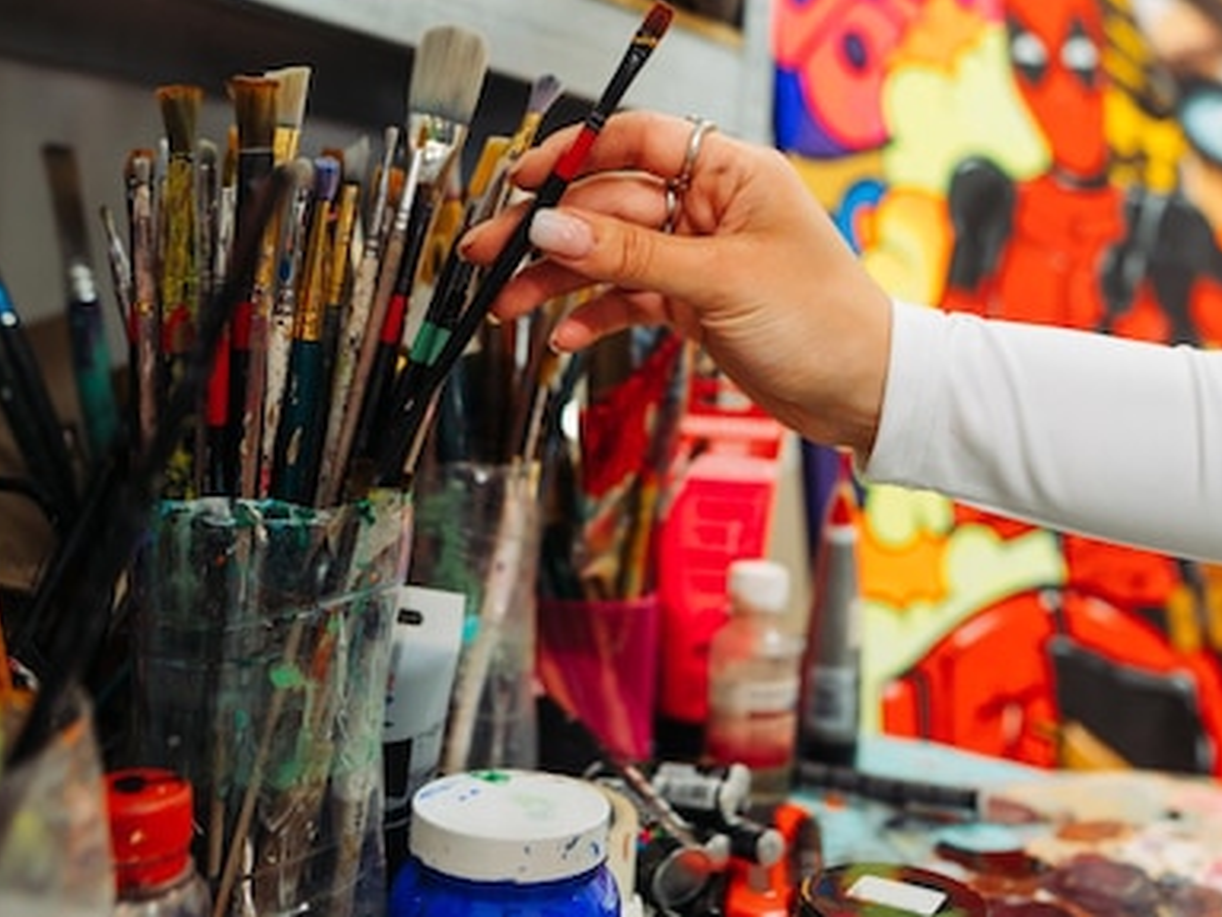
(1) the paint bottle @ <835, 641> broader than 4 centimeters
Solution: No
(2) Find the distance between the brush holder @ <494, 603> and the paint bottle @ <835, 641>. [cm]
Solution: 25.9
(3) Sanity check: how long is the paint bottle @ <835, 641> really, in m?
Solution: 0.146
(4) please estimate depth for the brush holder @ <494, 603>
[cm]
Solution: 75.8
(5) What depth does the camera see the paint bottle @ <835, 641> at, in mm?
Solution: 962
